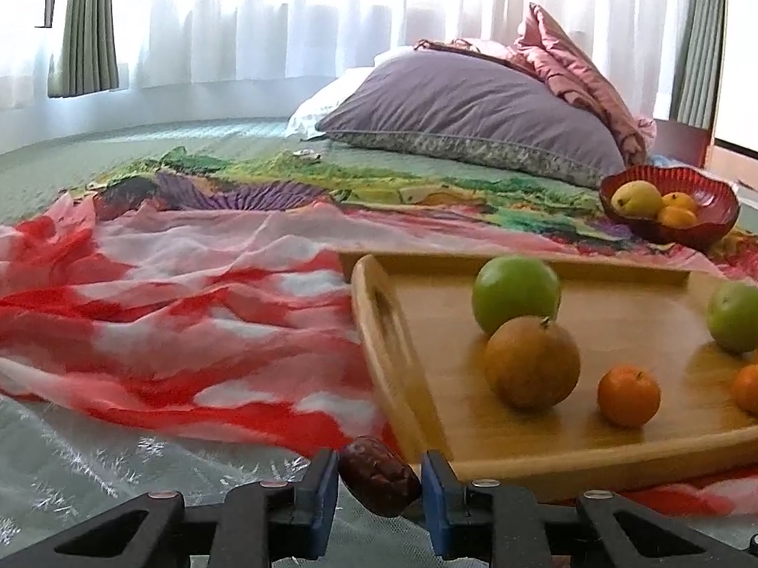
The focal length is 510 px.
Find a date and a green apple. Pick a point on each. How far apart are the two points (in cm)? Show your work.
Date: at (378, 478), depth ≈ 13.6 cm
Green apple: at (516, 293), depth ≈ 29.2 cm
Difference across the image ≈ 10.1 cm
Depth difference = 29.2 - 13.6 = 15.6 cm
Total distance = sqrt(difference across the image^2 + depth difference^2) = sqrt(10.1^2 + 15.6^2) = 18.6 cm
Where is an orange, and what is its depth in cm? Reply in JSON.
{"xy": [629, 396], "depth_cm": 24.1}
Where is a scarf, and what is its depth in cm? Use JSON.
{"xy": [146, 331], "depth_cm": 27.9}
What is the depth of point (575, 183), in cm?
93.2
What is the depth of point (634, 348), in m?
0.33
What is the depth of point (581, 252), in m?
0.53
